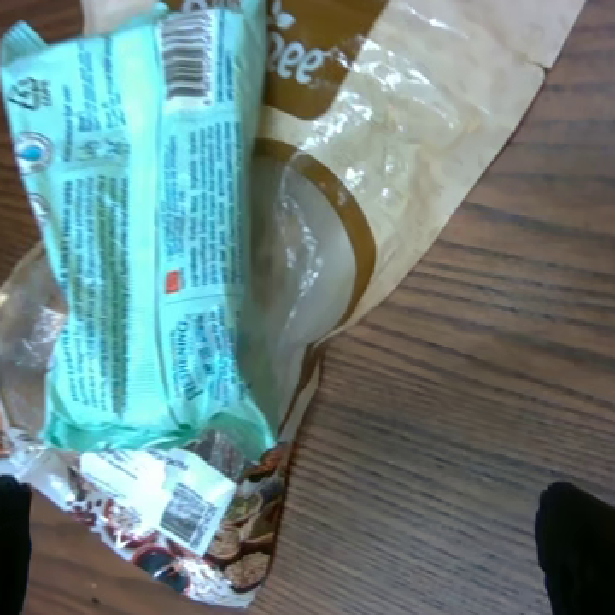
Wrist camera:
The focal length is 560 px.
If you ran np.fliplr on the photo, which side would the barcode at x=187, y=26 appear on, left or right? right
Starting from the centre of the picture, which direction leads away from the barcode, right or left? right
